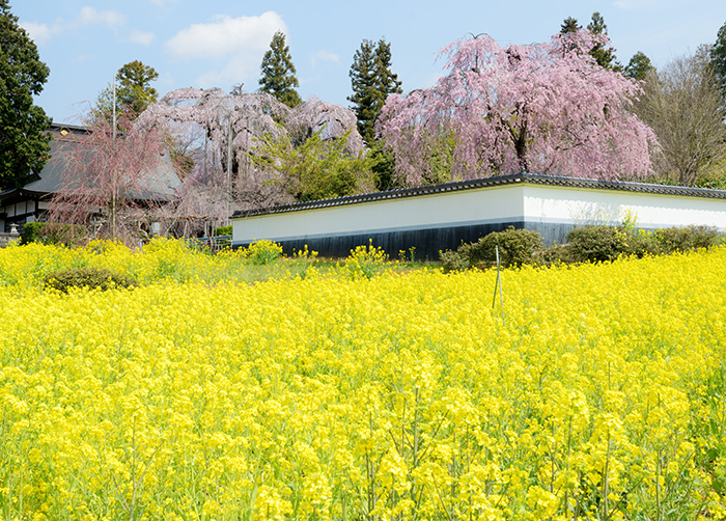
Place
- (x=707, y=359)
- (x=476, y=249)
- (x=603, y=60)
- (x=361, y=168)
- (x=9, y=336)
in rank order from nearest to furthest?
(x=707, y=359), (x=9, y=336), (x=476, y=249), (x=361, y=168), (x=603, y=60)

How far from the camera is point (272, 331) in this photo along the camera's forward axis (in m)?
4.49

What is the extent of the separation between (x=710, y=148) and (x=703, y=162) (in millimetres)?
681

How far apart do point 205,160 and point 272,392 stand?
2576 centimetres

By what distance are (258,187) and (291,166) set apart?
11.2 feet

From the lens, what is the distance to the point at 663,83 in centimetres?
2948

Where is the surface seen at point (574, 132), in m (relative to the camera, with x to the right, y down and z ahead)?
(6.20, -3.76, 17.64)

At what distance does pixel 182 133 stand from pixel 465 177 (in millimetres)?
14424

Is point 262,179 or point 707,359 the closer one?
point 707,359

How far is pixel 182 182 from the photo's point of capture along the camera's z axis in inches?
922

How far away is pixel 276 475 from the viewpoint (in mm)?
2705

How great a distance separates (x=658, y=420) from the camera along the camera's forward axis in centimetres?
289

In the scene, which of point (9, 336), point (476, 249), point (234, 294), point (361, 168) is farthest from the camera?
point (361, 168)

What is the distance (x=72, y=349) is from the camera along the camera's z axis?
13.4 feet

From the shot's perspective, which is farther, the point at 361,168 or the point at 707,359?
the point at 361,168

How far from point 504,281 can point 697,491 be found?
5.83 m

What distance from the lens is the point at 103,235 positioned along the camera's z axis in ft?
57.9

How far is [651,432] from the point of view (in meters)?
2.81

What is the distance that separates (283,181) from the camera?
23.7 meters

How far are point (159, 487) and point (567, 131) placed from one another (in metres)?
17.3

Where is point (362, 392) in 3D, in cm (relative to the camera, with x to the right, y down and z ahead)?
(0, 58, 263)

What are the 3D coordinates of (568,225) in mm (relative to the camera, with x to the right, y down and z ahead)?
(5091, -859, 14852)

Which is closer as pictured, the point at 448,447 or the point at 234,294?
the point at 448,447
